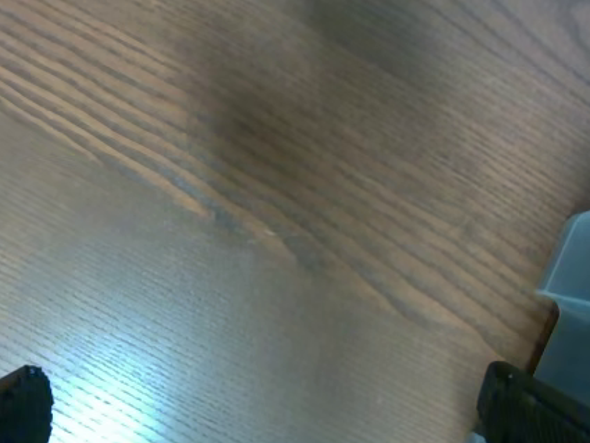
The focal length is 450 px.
Question: Along the viewing direction, how far away is the point at [10, 429]? Use meters.
Answer: Maybe 0.077 m.

Question: How much distance separates the camera from the point at [483, 179]? Use meters.
Answer: About 0.320 m from the camera.

Question: does the camera sit more than 0.39 m from the point at [183, 203]
True or false?
Answer: false

Question: What's the camera depth reading for the point at [20, 192]? Use meters.
Answer: 0.261 m.

Question: Using depth, how far is the point at [483, 179] from the point at [476, 228]? Use meters.
Answer: Around 0.034 m.

Question: Less than 0.15 m between the lens and the point at [192, 82]? True or false?
Answer: false

